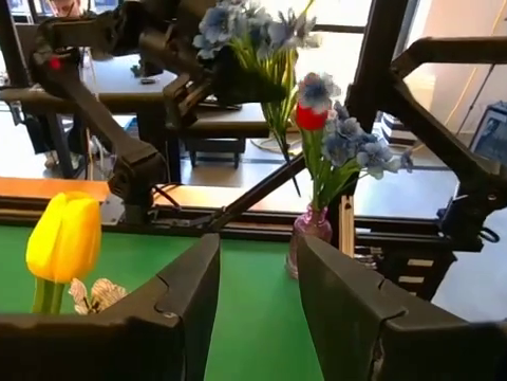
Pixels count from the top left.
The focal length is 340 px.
> A box must be placed so both the yellow flower at (64,242) and the vase at (311,225) are to its left in the image. Which one should it sit just beside, the vase at (311,225) or the yellow flower at (64,242)?
the vase
> Tapping the yellow flower at (64,242) on its left edge sends it which way, toward the centre or away from the centre of the image?
toward the centre
> With focus locked on the yellow flower at (64,242), does the vase at (311,225) sit behind the focus or in front of the focus?
behind the focus
